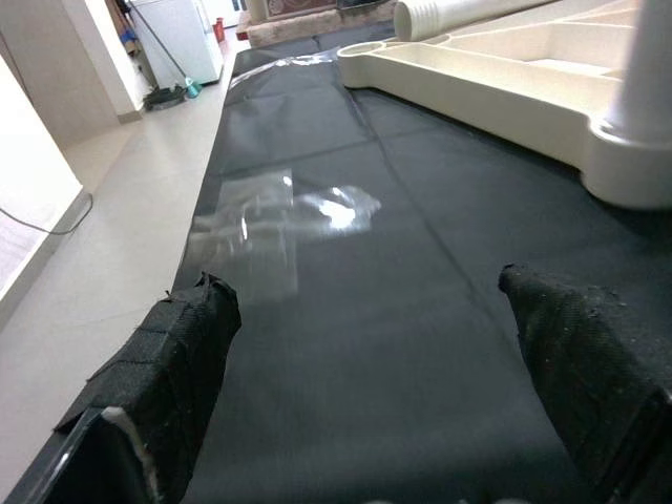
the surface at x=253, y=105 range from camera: 489 millimetres
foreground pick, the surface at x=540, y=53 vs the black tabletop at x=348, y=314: The black tabletop at x=348, y=314
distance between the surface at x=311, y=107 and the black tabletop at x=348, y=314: 313 millimetres
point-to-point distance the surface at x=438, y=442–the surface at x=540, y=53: 428 millimetres
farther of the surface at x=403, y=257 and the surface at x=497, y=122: The surface at x=497, y=122
